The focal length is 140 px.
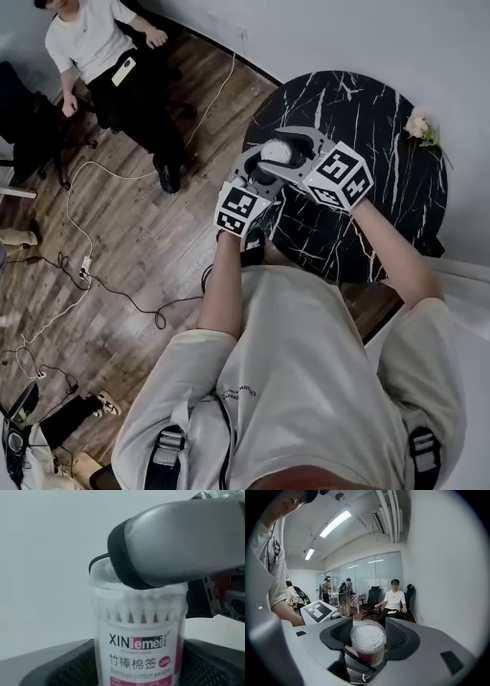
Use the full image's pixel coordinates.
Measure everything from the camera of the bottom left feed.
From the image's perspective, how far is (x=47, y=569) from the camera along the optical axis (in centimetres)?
77.4

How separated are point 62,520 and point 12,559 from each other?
1.387 feet

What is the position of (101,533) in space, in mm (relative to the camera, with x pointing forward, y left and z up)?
(758, 128, 317)

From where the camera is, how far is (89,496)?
0.746 m

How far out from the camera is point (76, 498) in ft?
2.450

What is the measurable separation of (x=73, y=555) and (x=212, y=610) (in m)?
0.772

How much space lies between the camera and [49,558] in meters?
0.770

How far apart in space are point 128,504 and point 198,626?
0.884m

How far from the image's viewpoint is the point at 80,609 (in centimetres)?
78.4

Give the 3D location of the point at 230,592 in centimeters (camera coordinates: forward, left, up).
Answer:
(9.8, -9.2, -0.6)

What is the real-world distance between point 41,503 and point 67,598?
25.70 inches

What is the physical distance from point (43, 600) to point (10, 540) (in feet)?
1.572

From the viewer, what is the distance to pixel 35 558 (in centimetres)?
77.2

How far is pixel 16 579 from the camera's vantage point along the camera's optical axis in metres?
0.781

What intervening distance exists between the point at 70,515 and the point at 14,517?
1.445 ft

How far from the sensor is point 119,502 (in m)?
0.746

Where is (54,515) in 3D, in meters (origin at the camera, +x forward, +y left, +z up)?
(0.754, 0.434, 0.446)

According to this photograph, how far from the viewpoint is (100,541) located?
0.761 metres
